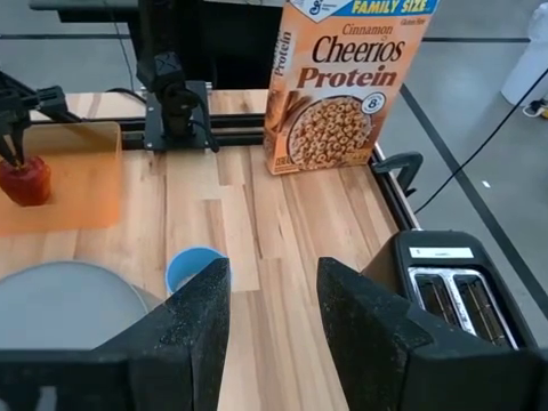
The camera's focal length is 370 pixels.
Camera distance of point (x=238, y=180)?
667 mm
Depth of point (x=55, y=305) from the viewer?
472 mm
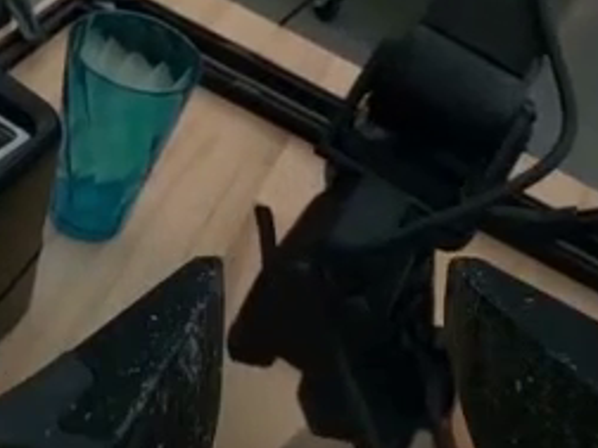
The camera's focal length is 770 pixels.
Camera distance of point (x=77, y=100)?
488 mm
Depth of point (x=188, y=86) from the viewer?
486 mm
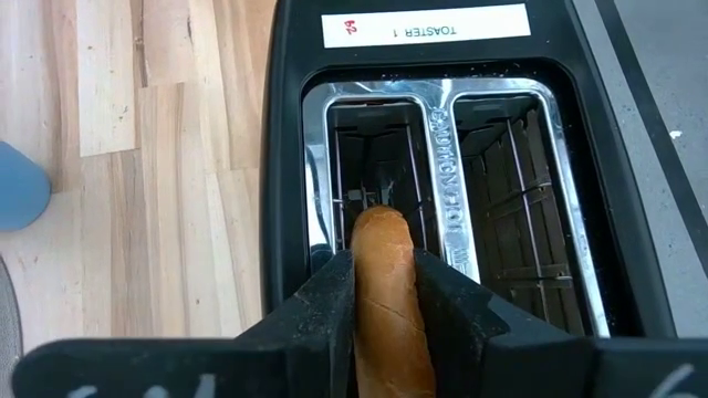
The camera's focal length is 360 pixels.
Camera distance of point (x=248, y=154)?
277 mm
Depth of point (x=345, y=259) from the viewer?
97 mm
